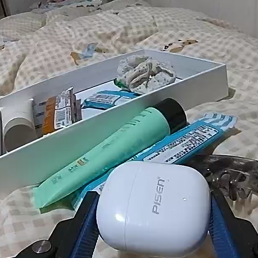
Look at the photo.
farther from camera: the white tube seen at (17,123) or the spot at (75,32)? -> The spot at (75,32).
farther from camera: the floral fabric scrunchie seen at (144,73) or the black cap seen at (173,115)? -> The floral fabric scrunchie.
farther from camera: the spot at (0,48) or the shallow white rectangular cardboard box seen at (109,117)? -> The spot at (0,48).
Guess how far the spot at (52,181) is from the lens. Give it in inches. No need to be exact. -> 8 in.
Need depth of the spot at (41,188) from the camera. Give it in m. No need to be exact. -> 0.19 m.
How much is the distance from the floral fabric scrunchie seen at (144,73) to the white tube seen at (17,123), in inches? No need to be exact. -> 6 in.
